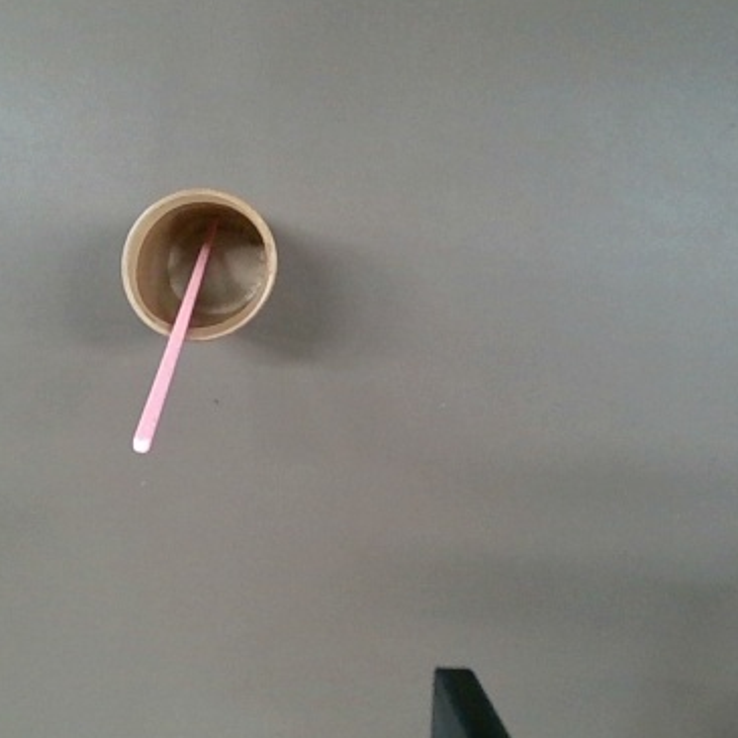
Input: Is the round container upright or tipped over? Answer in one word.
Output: Upright
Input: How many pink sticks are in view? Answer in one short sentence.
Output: There is one pink stick.
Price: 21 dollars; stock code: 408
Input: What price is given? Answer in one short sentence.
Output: The price given is 21 dollars.
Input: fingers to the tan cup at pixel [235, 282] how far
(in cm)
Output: 39.7 cm
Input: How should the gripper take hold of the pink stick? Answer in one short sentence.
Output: Pinch it gently near its free end and lift it up slowly so nothing tips over.
